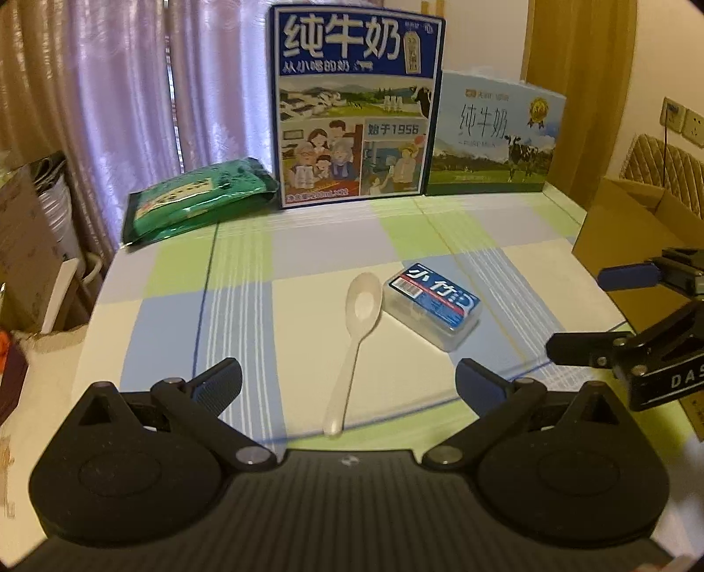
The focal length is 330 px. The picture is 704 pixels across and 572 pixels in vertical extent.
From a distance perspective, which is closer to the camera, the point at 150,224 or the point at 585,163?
the point at 150,224

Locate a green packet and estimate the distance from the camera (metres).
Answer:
[198, 198], 0.384 metres

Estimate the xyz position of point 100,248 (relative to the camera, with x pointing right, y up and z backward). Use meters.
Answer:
(-1.112, 0.145, -1.146)

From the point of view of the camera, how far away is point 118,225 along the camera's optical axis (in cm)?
116.2

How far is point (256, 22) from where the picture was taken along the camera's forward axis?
3.030ft

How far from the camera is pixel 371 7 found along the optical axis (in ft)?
0.954

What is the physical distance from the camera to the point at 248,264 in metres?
0.356

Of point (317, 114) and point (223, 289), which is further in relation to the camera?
point (317, 114)

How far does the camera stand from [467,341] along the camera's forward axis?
287 millimetres

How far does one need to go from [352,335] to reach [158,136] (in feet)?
4.071

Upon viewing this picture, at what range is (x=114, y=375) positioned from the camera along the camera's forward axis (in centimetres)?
23.2

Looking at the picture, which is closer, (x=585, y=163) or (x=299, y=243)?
(x=299, y=243)

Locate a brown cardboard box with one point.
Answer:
(634, 247)

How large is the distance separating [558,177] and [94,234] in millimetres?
1724

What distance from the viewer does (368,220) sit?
43.6 cm

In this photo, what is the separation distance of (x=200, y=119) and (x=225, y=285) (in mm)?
1089

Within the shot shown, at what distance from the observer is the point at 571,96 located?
576 mm

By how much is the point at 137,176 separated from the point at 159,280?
3.719 feet

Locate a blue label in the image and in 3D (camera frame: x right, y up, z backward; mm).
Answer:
(432,305), at (71, -20, -277)

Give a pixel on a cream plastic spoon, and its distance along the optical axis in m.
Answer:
(354, 335), 0.289 m

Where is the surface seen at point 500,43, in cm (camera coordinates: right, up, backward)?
(34.4, 54.7, -54.9)
